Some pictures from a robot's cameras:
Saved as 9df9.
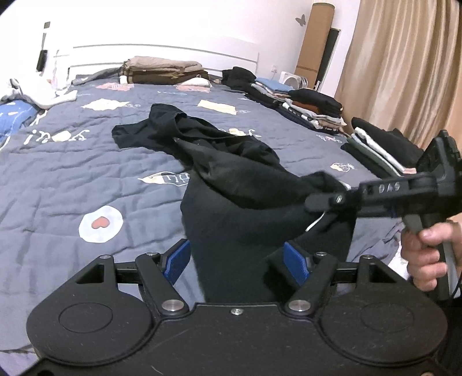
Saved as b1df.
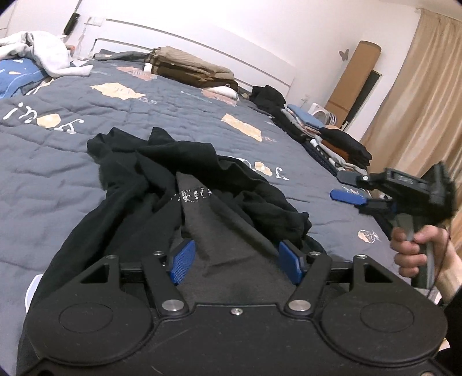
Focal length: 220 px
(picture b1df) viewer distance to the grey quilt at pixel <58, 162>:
239mm
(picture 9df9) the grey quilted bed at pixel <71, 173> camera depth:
311mm
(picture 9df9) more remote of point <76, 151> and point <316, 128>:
point <316, 128>
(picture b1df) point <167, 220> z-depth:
237mm
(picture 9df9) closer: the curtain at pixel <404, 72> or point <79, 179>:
point <79, 179>
